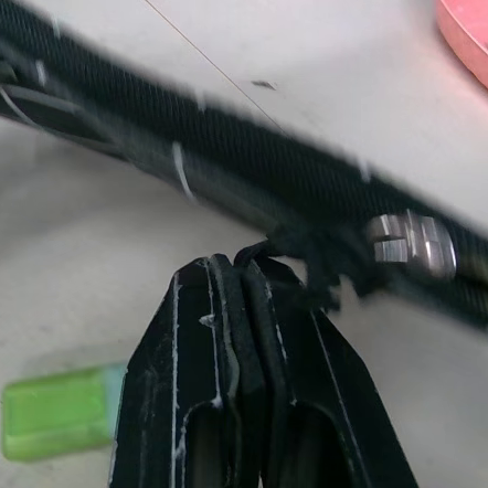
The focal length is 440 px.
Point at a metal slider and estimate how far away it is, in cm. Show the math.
Pixel: (410, 241)
Opposite edges: (367, 228), (455, 252)
Apparent size = √((455 − 367)² + (252 − 228)²) = 91 px
True size ≈ 1.4 cm
Depth = focal length × true size ÷ apparent size = 440 × 1.4 ÷ 91 = 6.8 cm
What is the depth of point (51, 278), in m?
0.187
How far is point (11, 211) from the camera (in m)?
0.203
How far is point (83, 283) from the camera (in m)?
0.187
